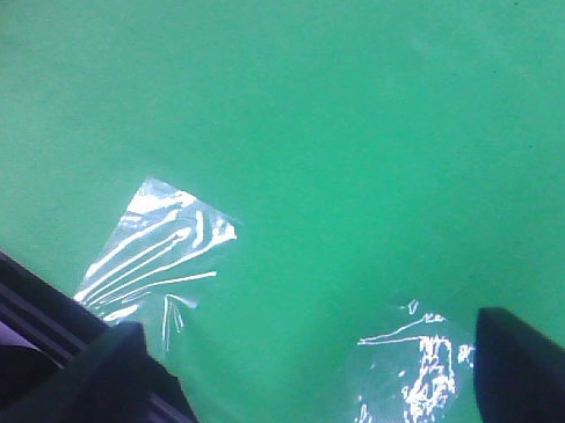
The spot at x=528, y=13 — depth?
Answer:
The spot at x=528, y=13 has a depth from the camera of 32.1 centimetres.
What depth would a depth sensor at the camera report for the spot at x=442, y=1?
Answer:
From where the picture was taken, the spot at x=442, y=1 is about 32.1 centimetres away.
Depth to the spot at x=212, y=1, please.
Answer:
The camera is separated from the spot at x=212, y=1 by 31.7 centimetres.
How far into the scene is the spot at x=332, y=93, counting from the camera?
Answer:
The depth at the spot at x=332, y=93 is 31.4 centimetres.
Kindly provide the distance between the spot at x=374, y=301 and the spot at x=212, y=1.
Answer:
The distance of the spot at x=374, y=301 from the spot at x=212, y=1 is about 18.3 centimetres.
